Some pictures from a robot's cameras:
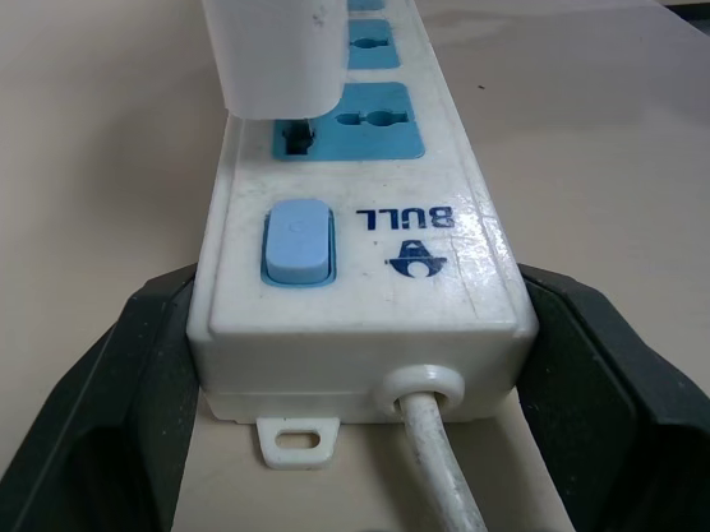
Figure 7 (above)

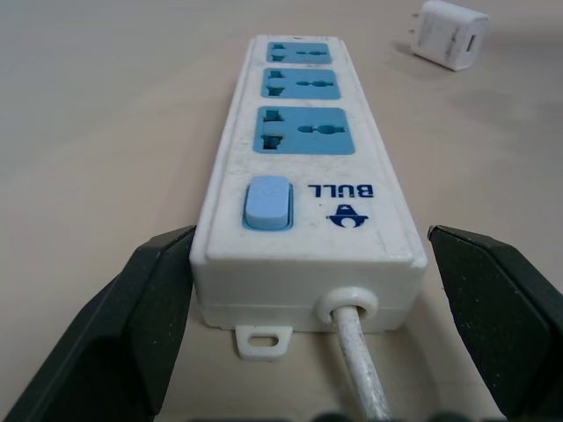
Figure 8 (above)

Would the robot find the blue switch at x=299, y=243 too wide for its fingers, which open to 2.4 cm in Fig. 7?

no

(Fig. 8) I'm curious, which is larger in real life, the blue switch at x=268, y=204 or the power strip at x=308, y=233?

the power strip

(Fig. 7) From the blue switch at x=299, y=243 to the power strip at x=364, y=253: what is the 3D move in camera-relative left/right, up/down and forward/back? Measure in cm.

1.1 cm right, 0.2 cm down and 0.2 cm forward

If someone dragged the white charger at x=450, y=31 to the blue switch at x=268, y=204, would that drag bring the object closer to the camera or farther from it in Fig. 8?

closer

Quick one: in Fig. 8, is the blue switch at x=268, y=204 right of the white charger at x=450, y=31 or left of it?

left

